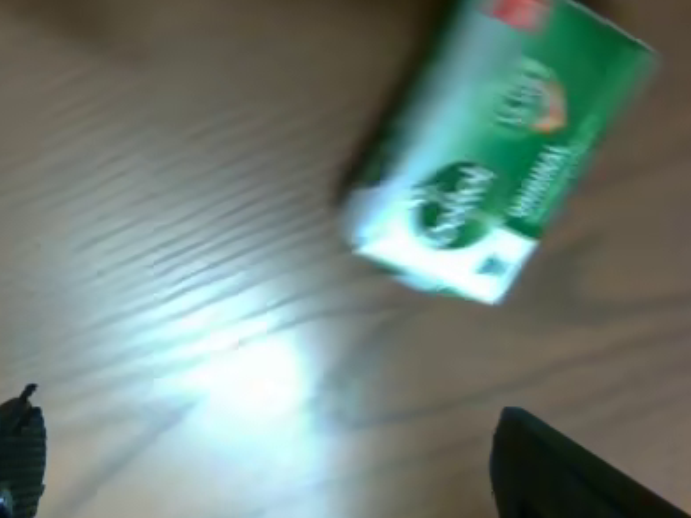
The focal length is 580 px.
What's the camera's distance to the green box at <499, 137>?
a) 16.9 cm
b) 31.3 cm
a)
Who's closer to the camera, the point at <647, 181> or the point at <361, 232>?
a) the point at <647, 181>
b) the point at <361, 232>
b)
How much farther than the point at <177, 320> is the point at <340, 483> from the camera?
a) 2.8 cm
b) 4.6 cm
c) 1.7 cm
b)
